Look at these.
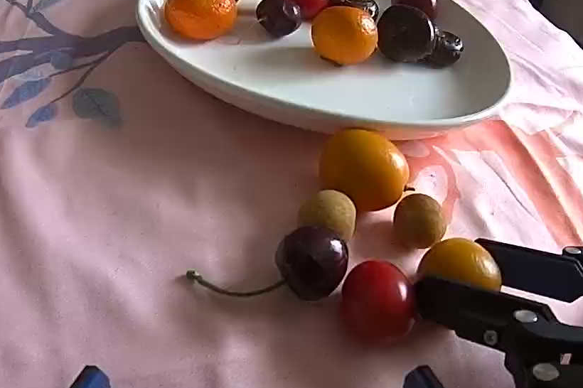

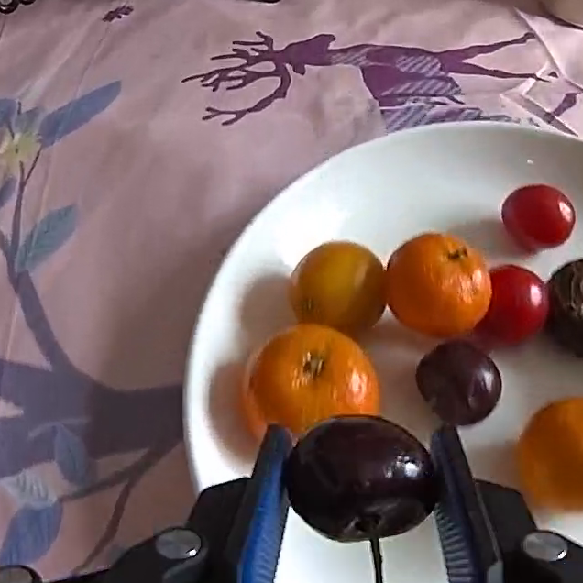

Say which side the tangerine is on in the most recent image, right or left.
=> right
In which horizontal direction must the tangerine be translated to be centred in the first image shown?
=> right
